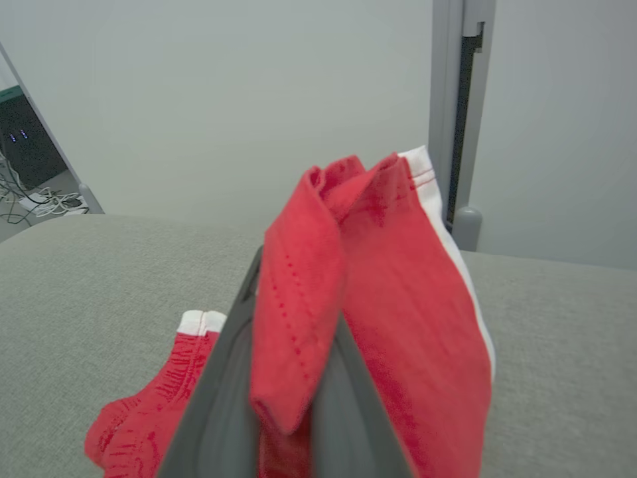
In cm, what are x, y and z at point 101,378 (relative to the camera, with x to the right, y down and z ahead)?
(-15.4, 9.9, 21.6)

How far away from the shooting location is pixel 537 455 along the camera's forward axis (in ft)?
0.527

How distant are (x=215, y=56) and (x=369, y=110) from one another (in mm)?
282

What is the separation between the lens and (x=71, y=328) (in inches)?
10.28

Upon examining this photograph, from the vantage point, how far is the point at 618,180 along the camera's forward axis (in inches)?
17.63

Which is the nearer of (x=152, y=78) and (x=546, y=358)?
(x=546, y=358)

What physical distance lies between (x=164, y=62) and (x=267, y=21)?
0.240 meters

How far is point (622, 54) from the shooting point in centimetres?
37.0

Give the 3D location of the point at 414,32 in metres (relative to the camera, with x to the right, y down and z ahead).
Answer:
(0.122, -0.267, 0.426)

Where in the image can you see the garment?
(397, 299)

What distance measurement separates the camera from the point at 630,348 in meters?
0.204

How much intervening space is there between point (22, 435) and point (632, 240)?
0.710m

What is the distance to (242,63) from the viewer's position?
0.533m

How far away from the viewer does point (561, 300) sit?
0.243m

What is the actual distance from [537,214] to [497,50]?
0.244 meters

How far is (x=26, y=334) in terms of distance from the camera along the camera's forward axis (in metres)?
0.262

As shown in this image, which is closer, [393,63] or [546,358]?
[546,358]
